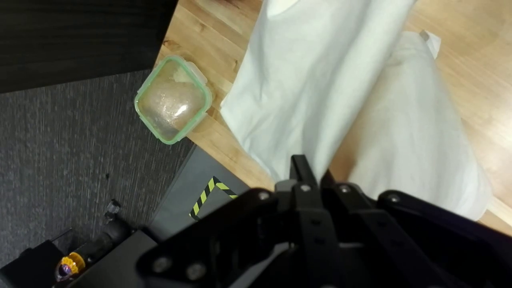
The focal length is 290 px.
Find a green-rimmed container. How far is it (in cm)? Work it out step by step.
Position in the image: (173, 98)
Edges: (149, 75), (197, 123)
Apparent size = √((197 - 149)² + (123 - 75)²) = 68 px
Physical size ≈ 16.0 cm
Distance from the camera = focal length × physical size / apparent size = 290 × 16.0 / 68 = 68.2 cm
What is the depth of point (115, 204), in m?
2.658
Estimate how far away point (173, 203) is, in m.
2.365
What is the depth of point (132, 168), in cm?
241.6
